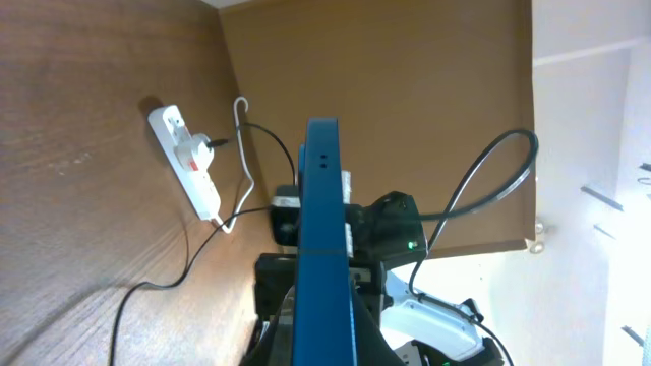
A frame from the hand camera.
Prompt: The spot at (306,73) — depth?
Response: ~90.6 cm

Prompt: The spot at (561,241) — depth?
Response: ~278.0 cm

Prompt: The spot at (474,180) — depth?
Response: ~97.3 cm

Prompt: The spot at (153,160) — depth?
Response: ~48.8 cm

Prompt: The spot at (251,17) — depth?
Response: ~87.6 cm

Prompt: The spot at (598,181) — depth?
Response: ~247.7 cm

